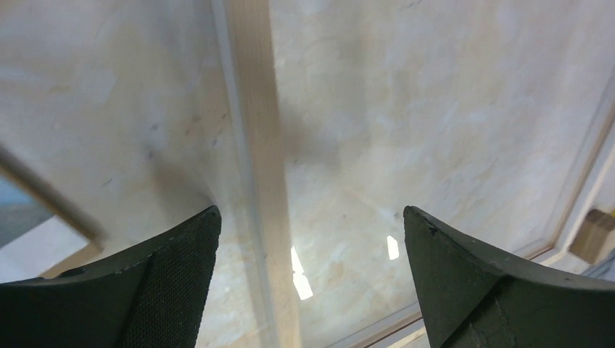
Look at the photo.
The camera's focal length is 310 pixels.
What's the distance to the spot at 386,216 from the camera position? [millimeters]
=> approx. 210 mm
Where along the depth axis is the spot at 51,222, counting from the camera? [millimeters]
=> approx. 120 mm
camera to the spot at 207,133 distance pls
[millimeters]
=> approx. 132 mm
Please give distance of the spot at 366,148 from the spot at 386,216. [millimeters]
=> approx. 59 mm
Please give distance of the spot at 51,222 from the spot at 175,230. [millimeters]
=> approx. 53 mm
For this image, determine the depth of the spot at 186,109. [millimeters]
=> approx. 124 mm
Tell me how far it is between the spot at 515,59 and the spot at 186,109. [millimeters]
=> approx. 196 mm
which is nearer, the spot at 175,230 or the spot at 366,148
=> the spot at 175,230
